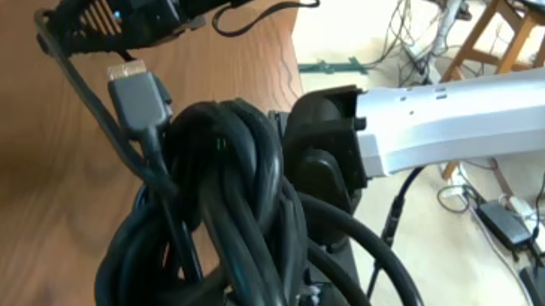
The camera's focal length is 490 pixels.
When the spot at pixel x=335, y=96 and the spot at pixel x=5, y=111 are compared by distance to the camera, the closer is the spot at pixel x=335, y=96.
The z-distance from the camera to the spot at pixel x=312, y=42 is 297.8 cm.
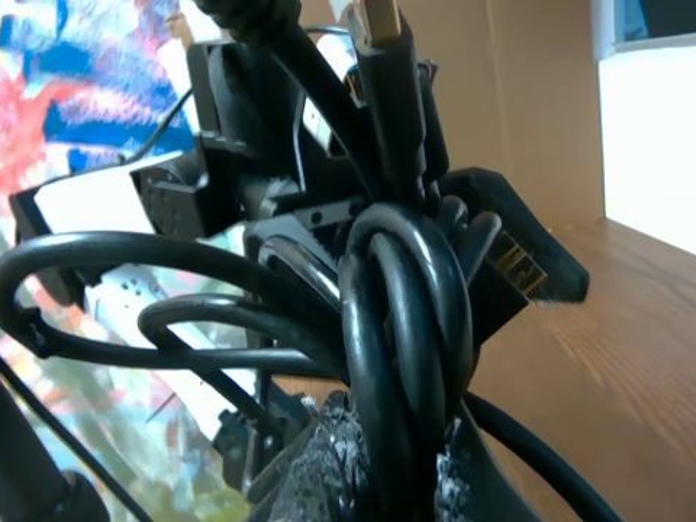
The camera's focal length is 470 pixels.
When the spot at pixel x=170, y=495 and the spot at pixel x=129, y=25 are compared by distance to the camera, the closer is the spot at pixel x=129, y=25.
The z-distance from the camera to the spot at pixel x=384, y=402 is 8.2 cm.
